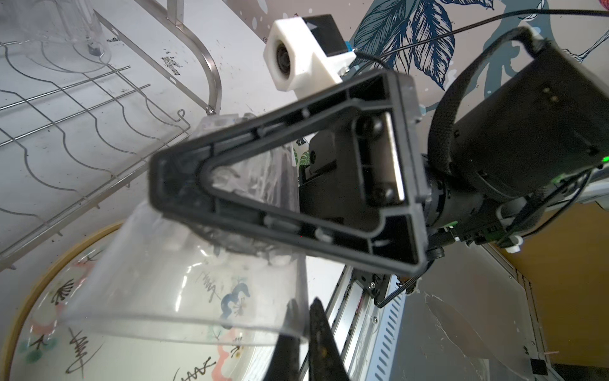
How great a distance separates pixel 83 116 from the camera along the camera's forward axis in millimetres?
299

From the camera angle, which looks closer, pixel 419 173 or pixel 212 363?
pixel 419 173

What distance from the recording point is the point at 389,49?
1.705 feet

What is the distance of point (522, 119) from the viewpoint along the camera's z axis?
106mm

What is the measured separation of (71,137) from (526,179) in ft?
1.503

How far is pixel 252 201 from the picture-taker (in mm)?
60

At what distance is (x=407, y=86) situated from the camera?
0.245 ft

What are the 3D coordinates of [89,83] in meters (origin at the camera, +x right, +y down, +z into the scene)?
(-0.324, -0.144, 0.323)

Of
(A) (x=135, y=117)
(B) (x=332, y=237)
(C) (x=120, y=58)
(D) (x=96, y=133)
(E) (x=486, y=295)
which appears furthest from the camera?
(E) (x=486, y=295)

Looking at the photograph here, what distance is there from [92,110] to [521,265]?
112.9cm

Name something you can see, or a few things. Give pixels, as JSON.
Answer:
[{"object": "clear glass tumbler", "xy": [184, 280]}]

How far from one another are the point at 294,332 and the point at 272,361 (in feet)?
0.052

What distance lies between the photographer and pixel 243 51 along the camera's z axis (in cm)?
54.0

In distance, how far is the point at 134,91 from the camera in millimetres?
347

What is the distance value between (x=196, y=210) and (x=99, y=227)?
0.959ft

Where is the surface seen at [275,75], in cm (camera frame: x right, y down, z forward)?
(-2.0, -7.3, 15.2)

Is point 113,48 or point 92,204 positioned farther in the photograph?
point 113,48

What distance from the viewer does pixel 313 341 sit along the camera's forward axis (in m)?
0.070
